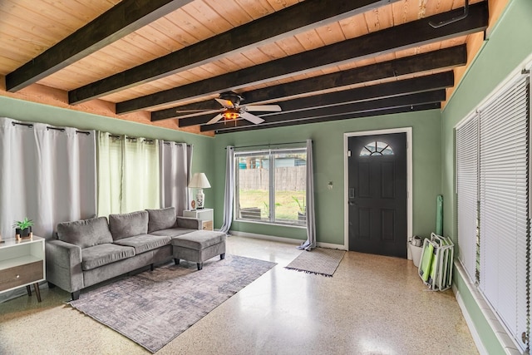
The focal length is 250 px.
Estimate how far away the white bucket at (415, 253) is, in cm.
384.2
